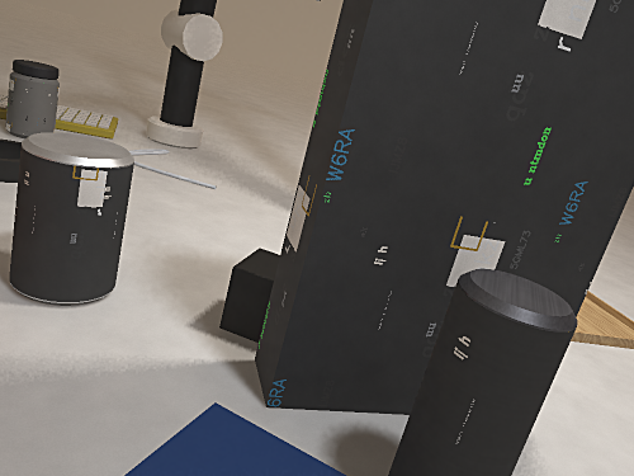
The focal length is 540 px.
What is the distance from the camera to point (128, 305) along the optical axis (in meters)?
0.409

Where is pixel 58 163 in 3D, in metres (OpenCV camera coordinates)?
(-0.167, -0.048, 0.346)

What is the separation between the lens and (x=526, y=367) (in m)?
0.225

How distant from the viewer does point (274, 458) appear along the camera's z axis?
291 millimetres

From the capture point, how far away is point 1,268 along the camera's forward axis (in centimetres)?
41.3

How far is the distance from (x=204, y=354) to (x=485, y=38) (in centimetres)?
26.5

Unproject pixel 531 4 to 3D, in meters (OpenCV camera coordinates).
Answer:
(0.113, -0.123, 0.282)

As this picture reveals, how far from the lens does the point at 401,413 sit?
14.37 inches

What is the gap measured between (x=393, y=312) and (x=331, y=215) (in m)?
0.078

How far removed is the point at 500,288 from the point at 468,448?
0.234ft

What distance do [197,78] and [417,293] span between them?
28.77 inches

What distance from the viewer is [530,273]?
34.8cm

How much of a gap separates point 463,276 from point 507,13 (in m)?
0.142

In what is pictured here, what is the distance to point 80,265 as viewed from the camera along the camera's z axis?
376 mm

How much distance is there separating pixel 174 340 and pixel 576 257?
0.276 m

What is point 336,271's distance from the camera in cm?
31.3

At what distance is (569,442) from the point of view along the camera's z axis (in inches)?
15.24

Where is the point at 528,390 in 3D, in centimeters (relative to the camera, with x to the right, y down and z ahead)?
(8.9, 6.4, 23.0)
